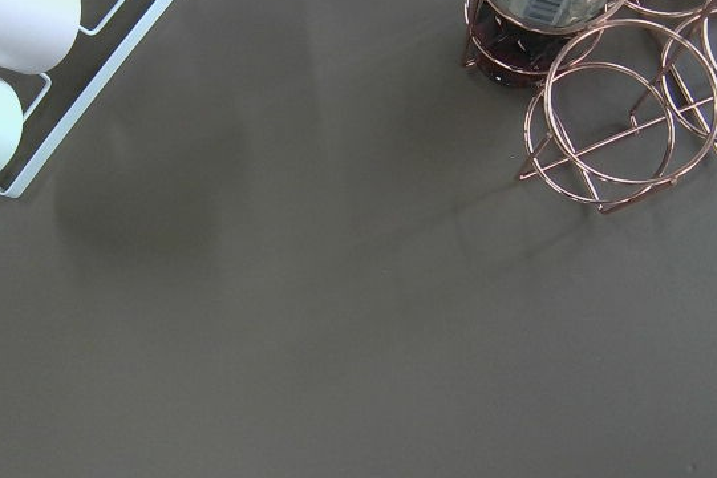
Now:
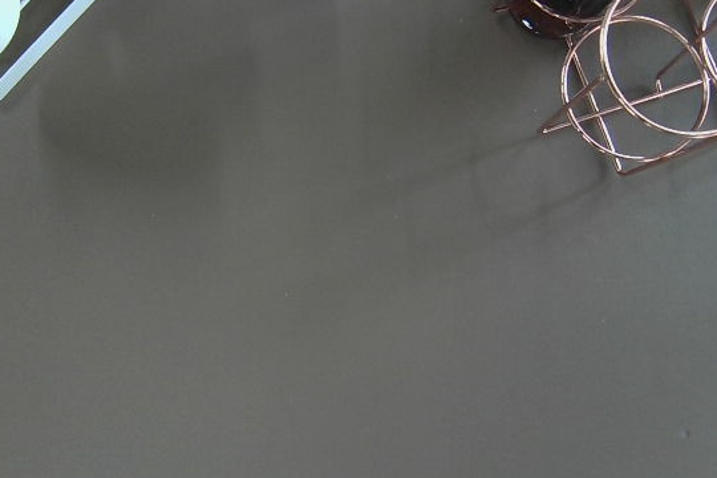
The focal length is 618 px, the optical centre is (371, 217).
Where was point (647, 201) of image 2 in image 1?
[632, 236]
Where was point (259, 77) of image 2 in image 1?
[248, 151]
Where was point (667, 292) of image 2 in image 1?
[660, 326]
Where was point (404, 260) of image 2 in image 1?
[396, 313]
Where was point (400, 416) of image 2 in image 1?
[403, 466]
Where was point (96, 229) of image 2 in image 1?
[110, 305]
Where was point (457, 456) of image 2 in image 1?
out of view
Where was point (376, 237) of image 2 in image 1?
[368, 292]
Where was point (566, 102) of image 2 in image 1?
[531, 153]
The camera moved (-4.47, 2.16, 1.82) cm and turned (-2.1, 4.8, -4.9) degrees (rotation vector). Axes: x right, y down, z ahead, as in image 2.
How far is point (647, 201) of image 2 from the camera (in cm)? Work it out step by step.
Match in image 1: (632, 236)
Lens distortion: small
With the camera's turn undone = (632, 236) rotated by (2.1, -4.8, 4.9) degrees = (571, 232)
Parallax in x = 571 - 647 = -76 px
Pixels from centre = 571 - 371 = 200 px
Depth = (focal length * move right - pixels from centre * move ahead) / parallax = (618 * (-4.47) - 200 * 1.82) / (-76) = (-2762.46 - 364) / (-76) = -3126.46 / (-76) = 41.1 cm
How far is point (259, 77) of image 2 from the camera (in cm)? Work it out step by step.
Match in image 1: (248, 151)
Lens distortion: small
With the camera's turn undone = (248, 151) rotated by (2.1, -4.8, 4.9) degrees = (200, 114)
Parallax in x = 200 - 259 = -59 px
Pixels from centre = 200 - 371 = -171 px
Depth = (focal length * move right - pixels from centre * move ahead) / parallax = (618 * (-4.47) - (-171) * 1.82) / (-59) = (-2762.46 - (-311.22)) / (-59) = -2451.24 / (-59) = 41.5 cm
